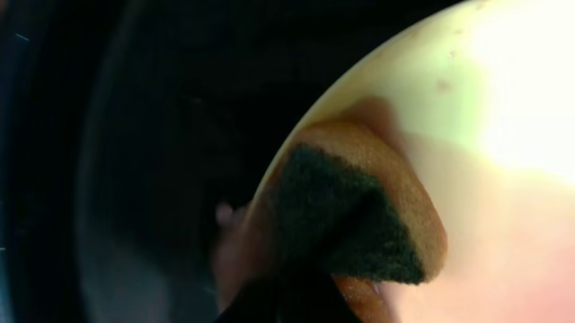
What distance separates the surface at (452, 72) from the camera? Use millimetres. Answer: About 92 millimetres
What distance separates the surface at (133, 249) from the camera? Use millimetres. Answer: About 98 millimetres
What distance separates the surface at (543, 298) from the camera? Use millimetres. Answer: About 103 millimetres
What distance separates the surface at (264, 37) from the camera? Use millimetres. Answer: About 89 millimetres
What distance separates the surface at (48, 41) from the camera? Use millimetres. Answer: About 87 millimetres
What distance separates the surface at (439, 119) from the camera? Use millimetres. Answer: About 98 millimetres
